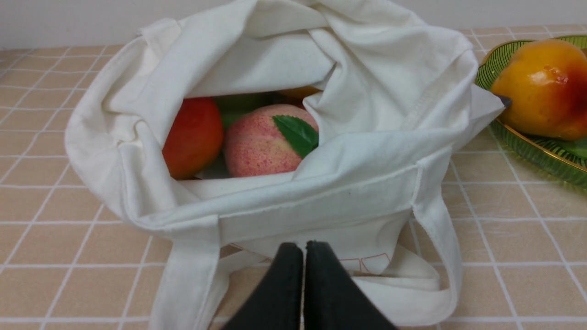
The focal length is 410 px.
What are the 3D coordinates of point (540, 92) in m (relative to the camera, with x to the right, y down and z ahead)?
(0.197, -0.063, 0.334)

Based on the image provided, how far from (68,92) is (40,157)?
11.2 cm

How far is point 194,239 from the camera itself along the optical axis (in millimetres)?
210

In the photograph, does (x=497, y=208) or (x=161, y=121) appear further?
(x=497, y=208)

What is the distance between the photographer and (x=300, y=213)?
20.8 centimetres

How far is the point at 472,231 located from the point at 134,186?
0.233m

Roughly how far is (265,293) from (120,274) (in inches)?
8.95

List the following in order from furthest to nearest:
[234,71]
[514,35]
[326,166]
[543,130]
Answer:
[514,35] → [543,130] → [234,71] → [326,166]

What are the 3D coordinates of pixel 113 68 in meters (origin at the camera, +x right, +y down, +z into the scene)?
(-0.112, -0.063, 0.258)

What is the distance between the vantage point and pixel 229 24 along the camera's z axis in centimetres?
25.1

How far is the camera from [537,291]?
0.871ft

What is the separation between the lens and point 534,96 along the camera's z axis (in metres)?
0.337

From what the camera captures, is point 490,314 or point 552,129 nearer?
point 490,314

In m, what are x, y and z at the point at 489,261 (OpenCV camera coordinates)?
(0.132, 0.062, 0.283)

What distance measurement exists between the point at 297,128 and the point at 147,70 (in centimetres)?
10.1

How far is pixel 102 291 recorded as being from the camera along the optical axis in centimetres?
27.0

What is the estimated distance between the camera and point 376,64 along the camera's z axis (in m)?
0.280

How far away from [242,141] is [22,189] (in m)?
0.203

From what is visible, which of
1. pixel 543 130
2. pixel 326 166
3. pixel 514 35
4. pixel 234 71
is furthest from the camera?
pixel 514 35

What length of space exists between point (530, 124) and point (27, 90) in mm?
509

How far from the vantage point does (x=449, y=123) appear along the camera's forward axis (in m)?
0.216

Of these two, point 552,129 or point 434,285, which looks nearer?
point 434,285

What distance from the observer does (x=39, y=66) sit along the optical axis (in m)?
0.501
